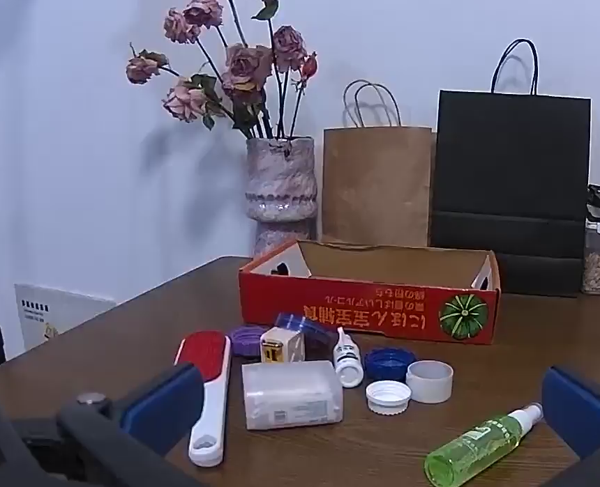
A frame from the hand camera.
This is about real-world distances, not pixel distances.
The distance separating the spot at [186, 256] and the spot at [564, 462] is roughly 37 inches.
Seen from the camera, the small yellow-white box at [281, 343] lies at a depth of 20 inches.
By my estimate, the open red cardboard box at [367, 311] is 24 inches from the camera.
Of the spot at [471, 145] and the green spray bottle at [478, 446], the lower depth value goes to the green spray bottle at [478, 446].
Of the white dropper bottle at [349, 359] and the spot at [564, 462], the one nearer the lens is the spot at [564, 462].
